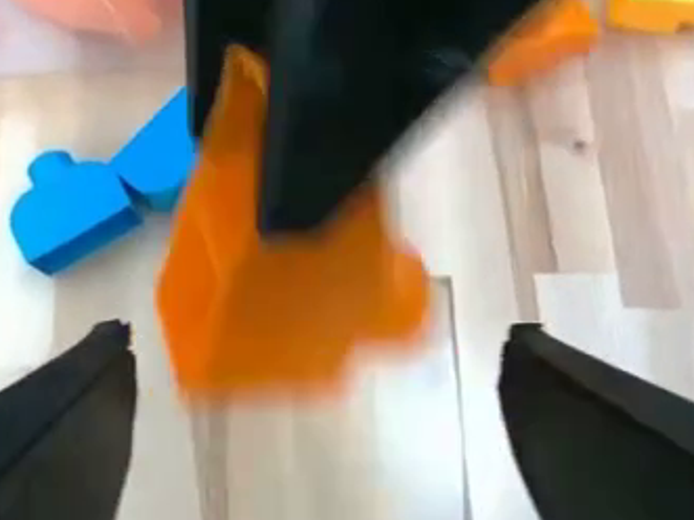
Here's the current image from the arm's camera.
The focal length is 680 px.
Question: Cutting a taut straight cable from the camera to each object, which object, the small blue block near (74, 214) or the orange block near (269, 302), gets the shorter cable?
Answer: the orange block

Question: Knock the small blue block near (74, 214) into the orange block near (269, 302): which way does the orange block near (269, 302) go on camera, left or right?
Answer: right

Question: If you number the objects in this photo along a horizontal line so that the orange block near (269, 302) gets a smaller number than the small blue block near (74, 214), do you start counting from the right or left?
Answer: right

Question: Cutting away the image from the top down, is the orange block near (269, 302) gone before the small blue block near (74, 214)?
Answer: no

